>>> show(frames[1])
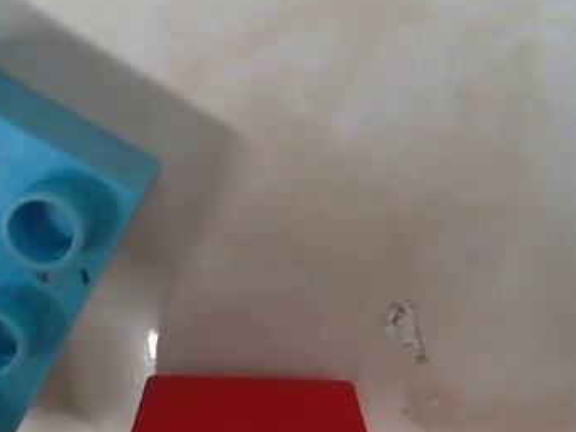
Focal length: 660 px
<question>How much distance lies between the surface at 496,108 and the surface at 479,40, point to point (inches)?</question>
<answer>roughly 0.4 inches</answer>
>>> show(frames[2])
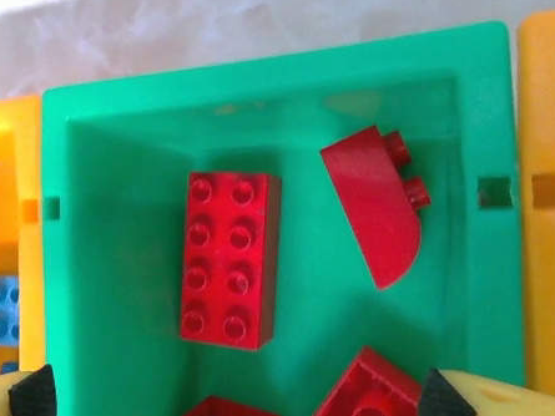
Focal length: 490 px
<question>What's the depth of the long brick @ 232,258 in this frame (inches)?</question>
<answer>Looks like 7.0 inches.</answer>
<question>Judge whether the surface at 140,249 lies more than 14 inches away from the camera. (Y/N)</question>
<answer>N.</answer>
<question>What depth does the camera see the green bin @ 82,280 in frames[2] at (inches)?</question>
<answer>5.4 inches or so.</answer>
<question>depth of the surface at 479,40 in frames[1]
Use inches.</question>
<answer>Maybe 3.6 inches.</answer>
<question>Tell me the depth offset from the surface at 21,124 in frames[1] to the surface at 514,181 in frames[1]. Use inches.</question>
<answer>By about 0.9 inches.</answer>
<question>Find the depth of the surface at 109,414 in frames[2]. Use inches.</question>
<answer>5.7 inches.</answer>
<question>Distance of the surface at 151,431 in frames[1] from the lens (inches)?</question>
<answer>3.4 inches or so.</answer>
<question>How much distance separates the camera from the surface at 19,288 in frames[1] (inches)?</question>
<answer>3.1 inches.</answer>
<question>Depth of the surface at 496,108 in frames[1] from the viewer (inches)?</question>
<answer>Somewhere near 3.7 inches.</answer>
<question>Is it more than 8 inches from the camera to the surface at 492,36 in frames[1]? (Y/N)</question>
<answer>N.</answer>
